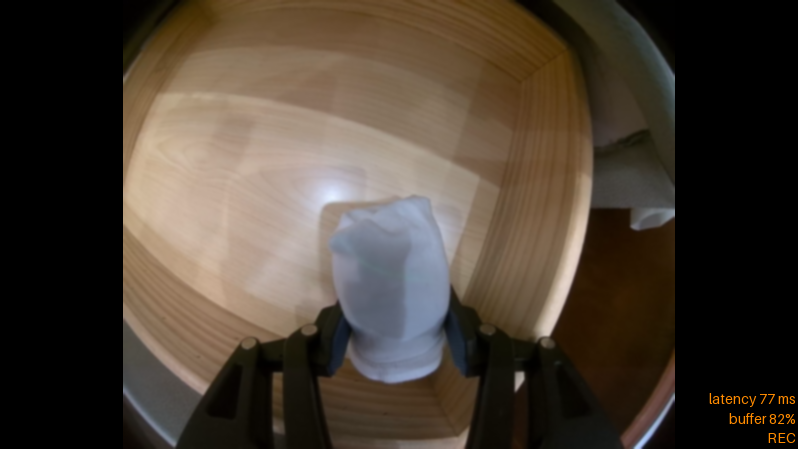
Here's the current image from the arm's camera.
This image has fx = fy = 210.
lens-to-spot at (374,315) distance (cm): 9
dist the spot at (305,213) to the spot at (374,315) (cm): 9
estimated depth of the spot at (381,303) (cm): 9
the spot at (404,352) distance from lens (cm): 9
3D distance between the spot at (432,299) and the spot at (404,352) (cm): 3
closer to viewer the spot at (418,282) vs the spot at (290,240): spot at (418,282)
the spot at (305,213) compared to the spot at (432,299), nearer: spot at (432,299)
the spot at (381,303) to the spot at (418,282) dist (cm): 2
